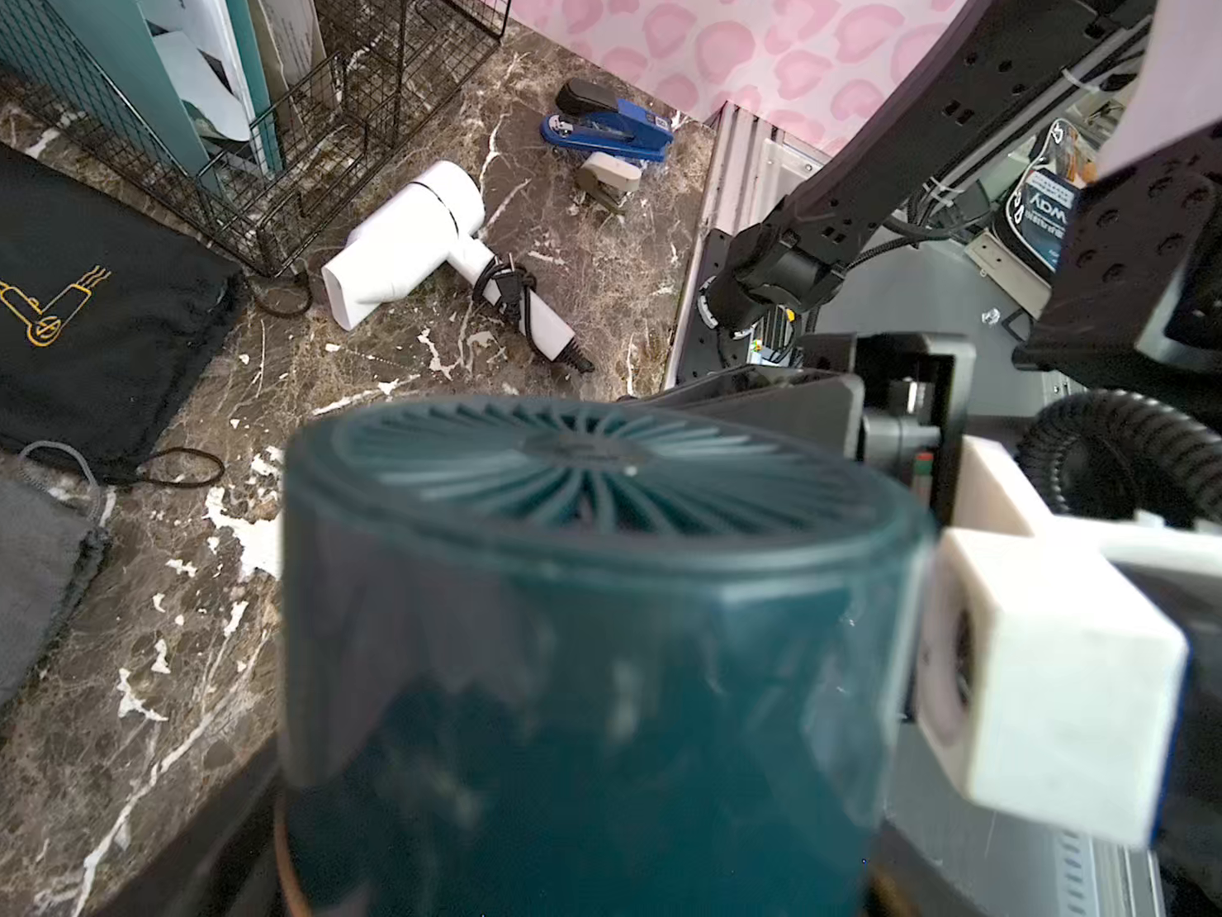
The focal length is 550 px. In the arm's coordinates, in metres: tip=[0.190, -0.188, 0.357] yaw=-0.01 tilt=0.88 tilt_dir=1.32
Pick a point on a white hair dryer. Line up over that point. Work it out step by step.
White hair dryer: at (417, 233)
Where the gripper would land: (401, 674)
Error right in the image ≈ -0.017 m (measured in the arm's xy plane; from this camera angle, the point appears right of the landing spot)
Error up in the image ≈ 0.317 m
Image right, in the arm's axes = (cos(yaw), sin(yaw)) = (cos(-0.01), sin(-0.01)) = (1.000, -0.010)
Image up, in the arm's axes = (-sin(yaw), cos(yaw)) = (0.010, 1.000)
Move = error right × image right + error up × image up = -0.017 × (1.000, -0.010) + 0.317 × (0.010, 1.000) = (-0.014, 0.317) m
New position = tip + move = (0.190, -0.188) + (-0.014, 0.317) = (0.176, 0.129) m
Distance to move = √((-0.014)² + 0.317²) = 0.317 m
Already lined up (within 0.02 m)? 0.317 ≥ 0.02, so no
